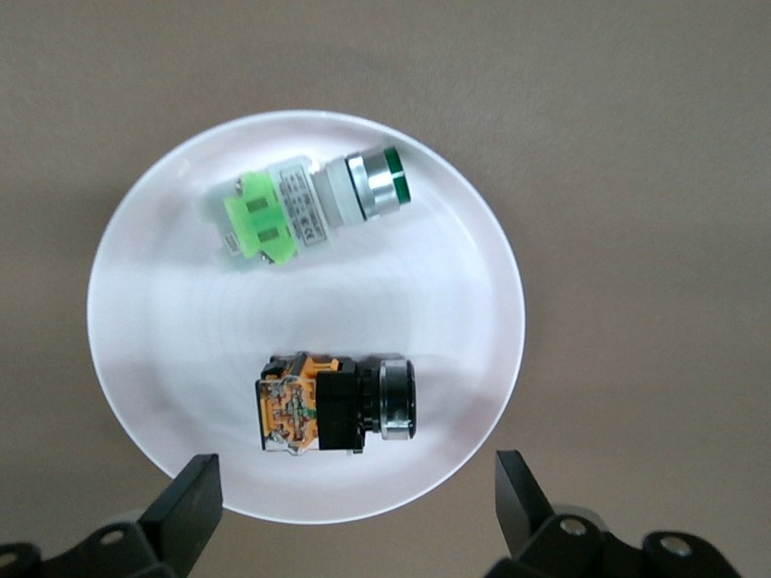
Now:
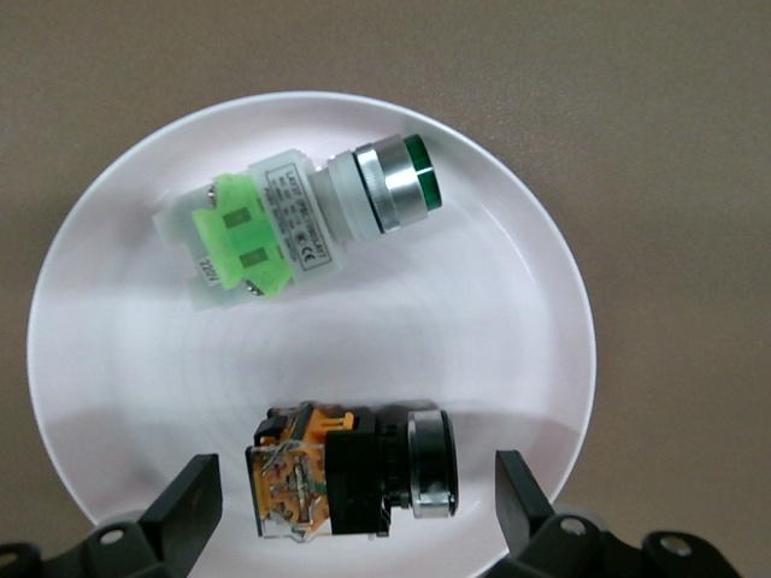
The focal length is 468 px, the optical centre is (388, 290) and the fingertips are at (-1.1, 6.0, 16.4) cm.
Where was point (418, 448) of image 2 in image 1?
[387, 386]
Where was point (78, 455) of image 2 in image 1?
[122, 388]
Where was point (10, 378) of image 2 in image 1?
[70, 327]
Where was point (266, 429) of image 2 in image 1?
[270, 369]
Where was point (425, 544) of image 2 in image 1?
[391, 462]
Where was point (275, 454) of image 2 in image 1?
[277, 386]
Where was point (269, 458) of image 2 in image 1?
[273, 389]
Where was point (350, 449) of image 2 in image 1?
[334, 385]
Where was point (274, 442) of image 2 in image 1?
[276, 378]
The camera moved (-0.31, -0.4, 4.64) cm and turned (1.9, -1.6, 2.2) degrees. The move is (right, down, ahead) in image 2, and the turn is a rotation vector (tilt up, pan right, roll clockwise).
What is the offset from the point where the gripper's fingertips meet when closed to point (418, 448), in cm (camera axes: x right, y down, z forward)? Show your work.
Match in image 1: (387, 386)
Lens distortion: small
Without the rotation = (387, 386) rotated by (-1.9, 1.6, -2.2) degrees = (404, 402)
Disparity in y = 402 - 448 = -46 px
Pixels from centre = 402 - 290 = 112 px
Depth = (focal length · move down - pixels from centre · move ahead) / disparity = (468 · (-0.4) - 112 · 4.64) / (-46) = (-187.2 - 519.68) / (-46) = -706.88 / (-46) = 15.4 cm
Right of the camera = (x - centre x) · depth / focal length = (418 - 388) · 15.4 / 468 = 1.0 cm
Down from the camera = (y - centre y) · depth / focal length = (448 - 290) · 15.4 / 468 = 5.2 cm
Offset = (right, down, depth) - fingertips = (1.0, 5.2, 15.4) - (-1.1, 6.0, 16.4) = (2.1, -0.8, -1.0) cm
If I closed now, would that point be between the fingertips? maybe
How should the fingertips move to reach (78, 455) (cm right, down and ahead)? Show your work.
Match in image 1: (122, 388)
Lens distortion: small
Without the rotation = (122, 388) rotated by (-1.9, 1.6, -2.2) degrees = (141, 413)
Disparity in x = 141 - 78 = 63 px
Pixels from centre = 141 - 388 = -247 px
Depth = (focal length · move right - pixels from centre · move ahead) / disparity = (468 · (-0.31) - (-247) · 4.64) / 63 = (-145.08 - (-1146.08)) / 63 = 1001 / 63 = 15.9 cm
Right of the camera ≈ -10.7 cm
Down from the camera ≈ 5.7 cm
Offset = (right, down, depth) - fingertips = (-10.7, 5.7, 15.9) - (-1.1, 6.0, 16.4) = (-9.6, -0.3, -0.5) cm
If I closed now, would that point be between the fingertips? no
